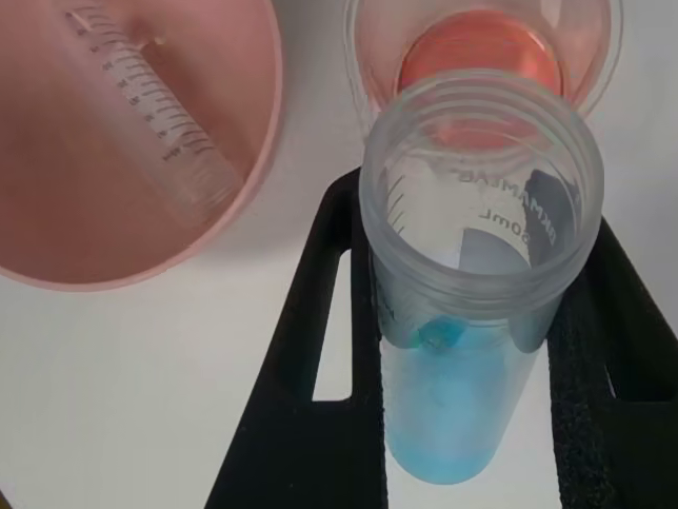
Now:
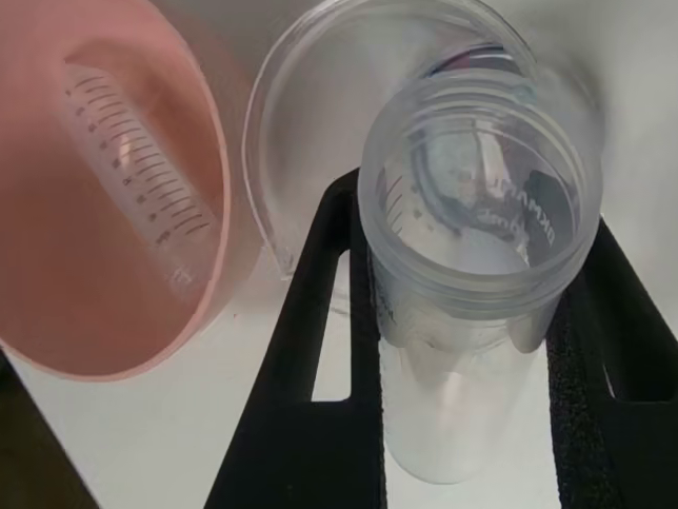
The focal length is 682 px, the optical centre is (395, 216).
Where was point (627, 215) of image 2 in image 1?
hidden
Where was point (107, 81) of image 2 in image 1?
[101, 14]
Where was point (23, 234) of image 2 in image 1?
out of view
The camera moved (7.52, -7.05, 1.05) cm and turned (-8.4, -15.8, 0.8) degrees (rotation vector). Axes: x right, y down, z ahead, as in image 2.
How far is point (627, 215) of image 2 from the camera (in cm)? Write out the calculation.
Match in image 1: hidden, so can't triangulate
Depth by eye ≈ 24.6 cm
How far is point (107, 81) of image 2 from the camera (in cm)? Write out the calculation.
Match in image 1: (101, 14)
Lens distortion: small
With the camera's turn undone = (101, 14) rotated by (8.4, 15.8, -0.8) degrees = (292, -77)
Parallax in x = 292 − 107 = 185 px
Pixels from centre = 292 − 395 = -103 px
Depth = (focal length × move right − pixels from centre × move ahead) / parallax = (682 × 7.52 − (-103) × 1.05) / 185 = (5128.64 − (-108.15)) / 185 = 5236.79 / 185 = 28.3 cm
